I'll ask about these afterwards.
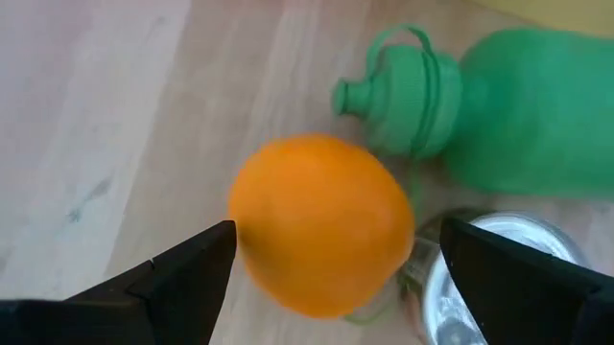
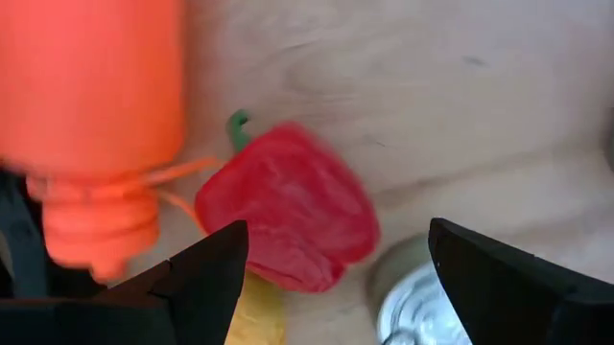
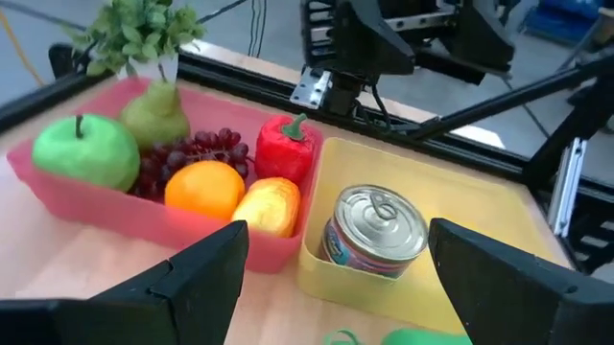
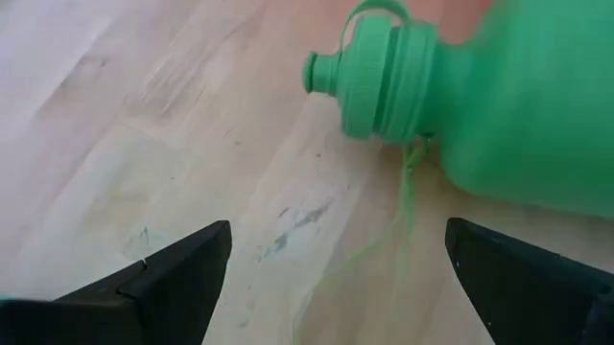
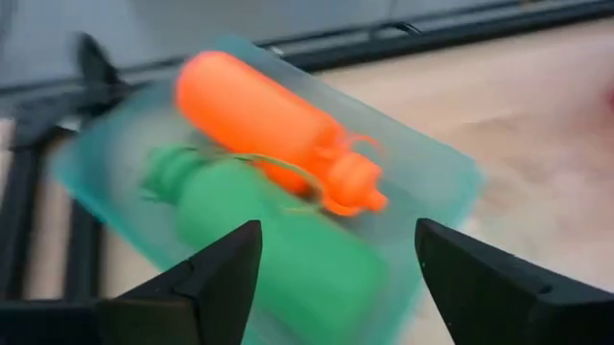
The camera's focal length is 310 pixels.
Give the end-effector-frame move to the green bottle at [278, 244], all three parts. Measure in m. About 0.029 m to the left, 0.045 m down and 0.062 m forward.
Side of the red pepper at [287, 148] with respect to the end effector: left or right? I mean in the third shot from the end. It's left for the red pepper at [287, 148].
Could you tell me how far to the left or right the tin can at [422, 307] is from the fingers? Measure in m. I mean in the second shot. About 0.053 m to the right, I think.
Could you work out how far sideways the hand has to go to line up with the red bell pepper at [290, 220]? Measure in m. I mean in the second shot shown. 0.019 m to the left, approximately.
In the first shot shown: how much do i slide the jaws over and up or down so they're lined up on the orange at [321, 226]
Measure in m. Approximately 0.006 m to the left and 0.003 m up.
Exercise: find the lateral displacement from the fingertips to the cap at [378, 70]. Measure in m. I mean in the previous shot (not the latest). 0.014 m to the right, roughly.
